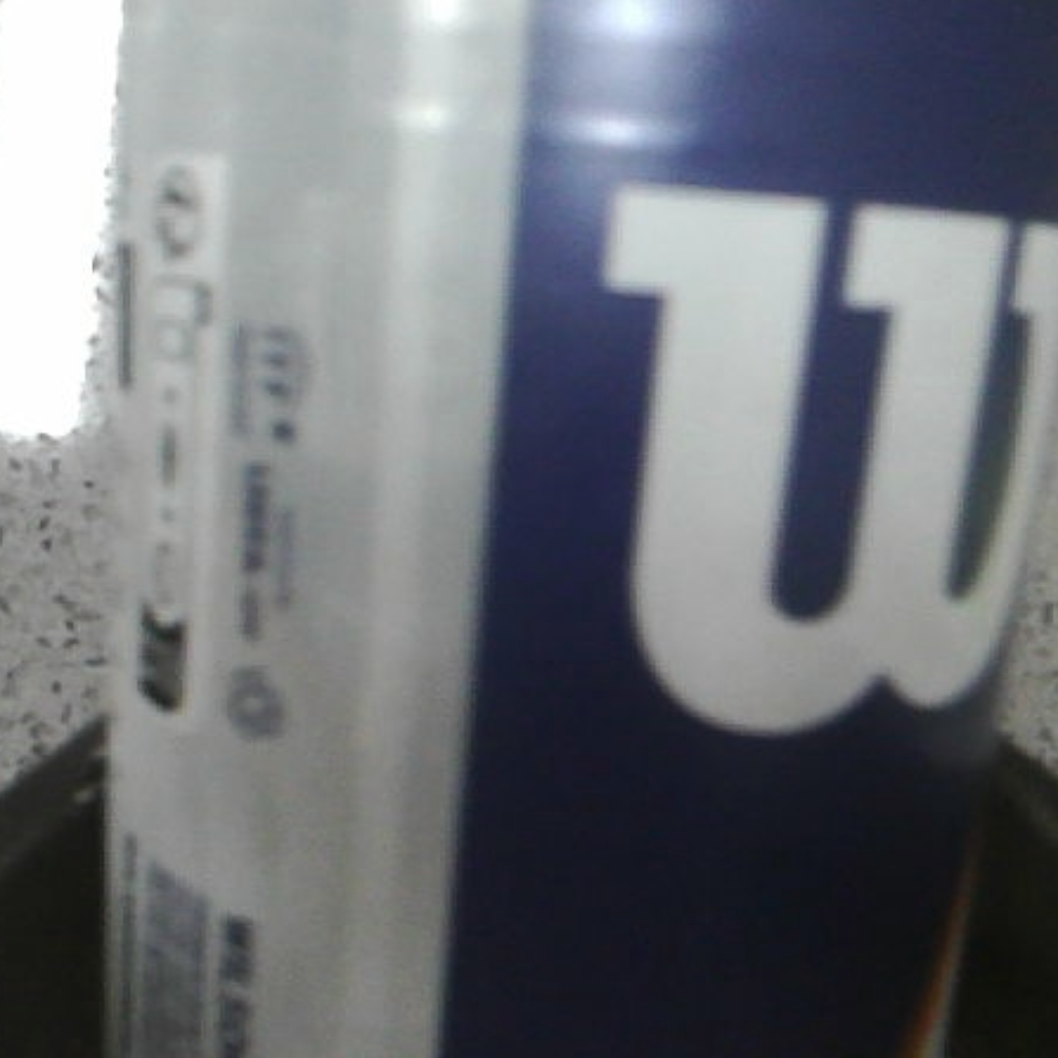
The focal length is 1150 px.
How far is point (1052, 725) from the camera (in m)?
0.17
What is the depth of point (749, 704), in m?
0.07
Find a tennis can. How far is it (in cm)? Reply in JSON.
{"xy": [585, 512], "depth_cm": 6.6}
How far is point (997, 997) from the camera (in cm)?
9.3
